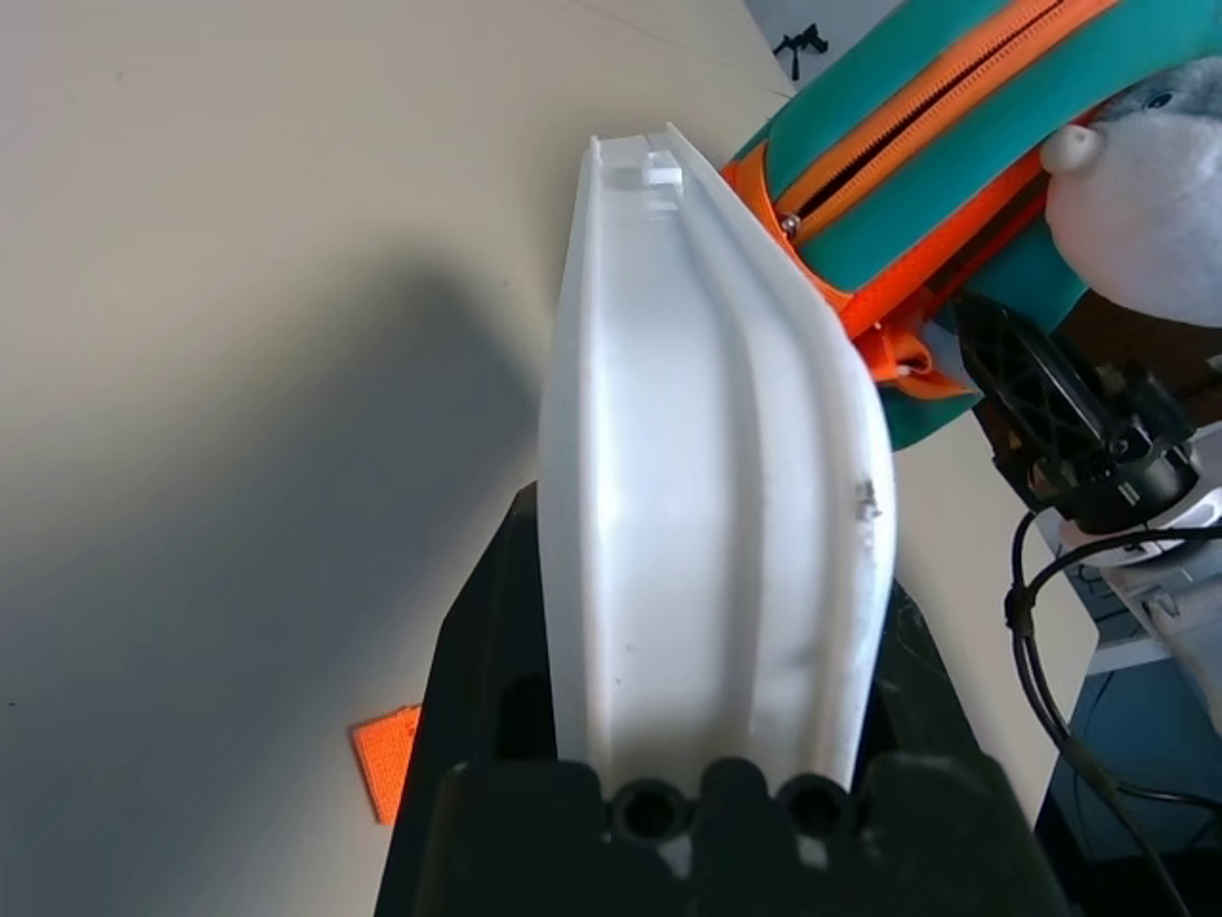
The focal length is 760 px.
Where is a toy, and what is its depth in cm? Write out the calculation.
Position in the image: (1135, 191)
Endpoints: (1131, 88), (1131, 308)
Size in pixels = 308 - 88 = 220 px
Real size ≈ 7.2 cm
Depth = focal length · real size / size in pixels = 760 · 7.2 / 220 = 24.9 cm
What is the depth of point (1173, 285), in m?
0.25
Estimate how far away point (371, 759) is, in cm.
20.3
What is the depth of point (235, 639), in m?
0.20
